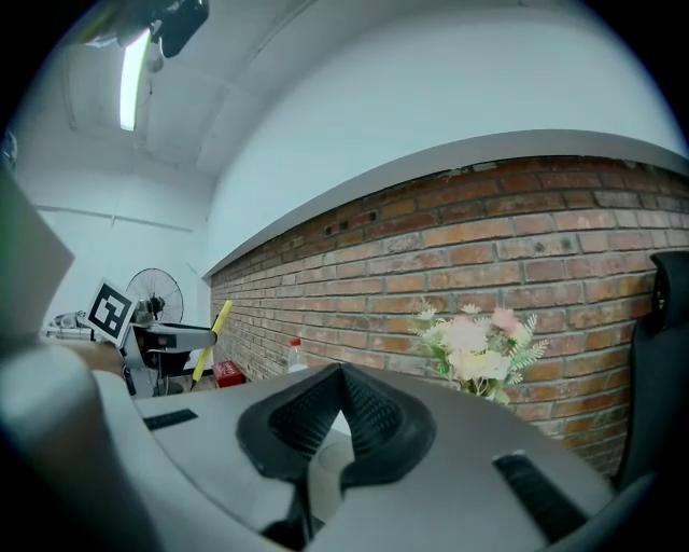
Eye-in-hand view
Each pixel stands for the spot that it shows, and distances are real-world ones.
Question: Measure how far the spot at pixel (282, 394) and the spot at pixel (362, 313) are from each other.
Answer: The distance is about 44.9 centimetres.

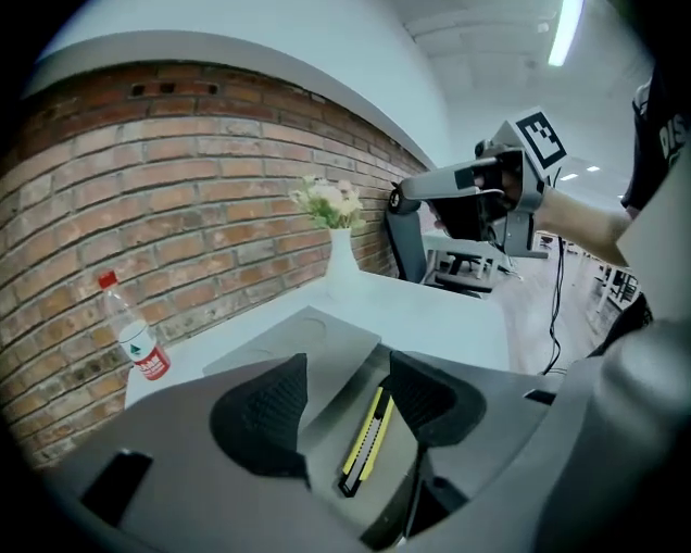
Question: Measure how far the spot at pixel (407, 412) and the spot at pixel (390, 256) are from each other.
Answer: The distance is about 105.8 centimetres.

